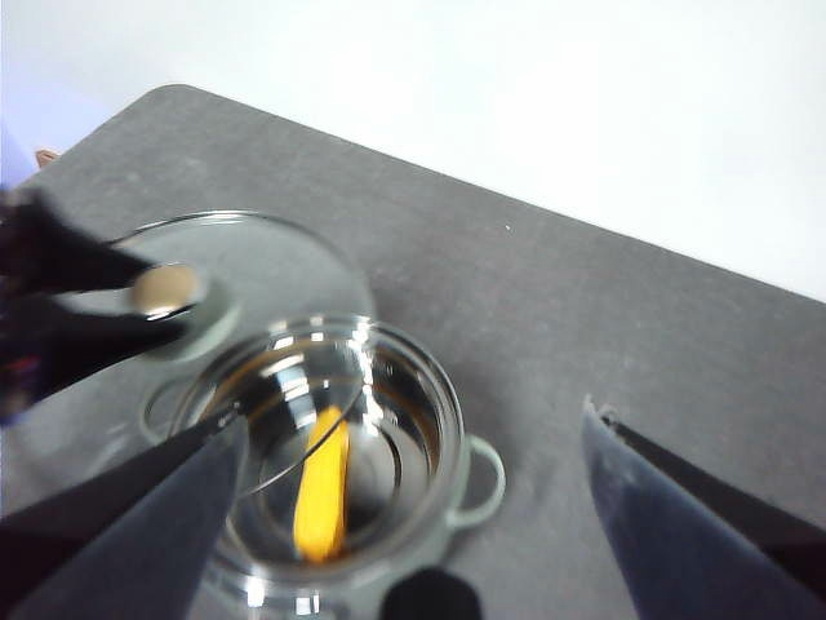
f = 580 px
right of the claw: the yellow corn? Return JSON.
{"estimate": false}

How far ahead of your fingertips is the yellow corn, counting only the way the gripper faces (centimeters)? Return JSON.
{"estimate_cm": 26}

camera image wise should i go up or down to be aiming at the yellow corn
Return JSON.
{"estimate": "down"}

